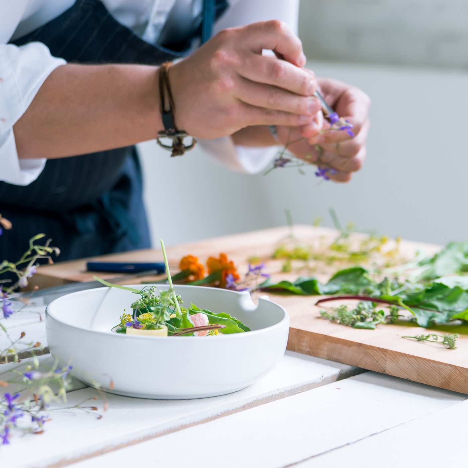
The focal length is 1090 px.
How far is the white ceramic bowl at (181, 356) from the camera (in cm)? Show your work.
Opposite edges: (47, 342), (287, 342)
True size: about 18.2 cm
Apparent size = 287 - 47 = 240 px
Distance from the camera = focal length * true size / apparent size = 1090 * 18.2 / 240 = 82.7 cm
